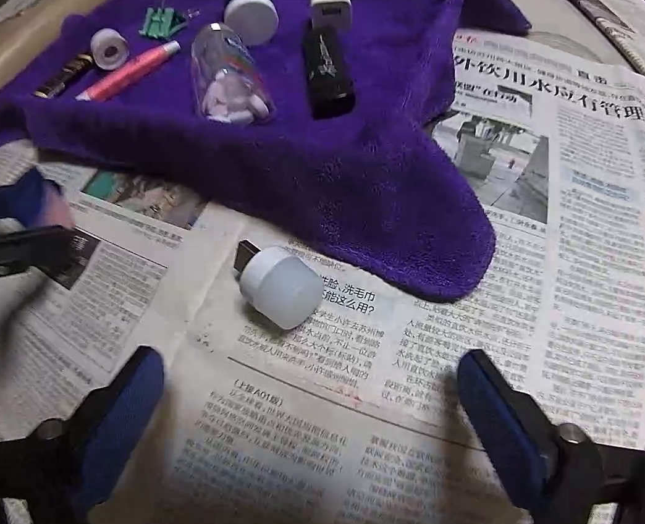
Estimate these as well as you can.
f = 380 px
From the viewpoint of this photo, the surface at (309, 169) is 5.1 inches away.
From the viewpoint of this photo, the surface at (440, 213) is 5.2 inches away.
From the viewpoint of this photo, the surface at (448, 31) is 6.6 inches away.
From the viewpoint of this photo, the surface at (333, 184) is 5.1 inches away.
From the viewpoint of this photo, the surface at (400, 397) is 4.8 inches away.
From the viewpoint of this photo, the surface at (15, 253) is 5.0 inches away.
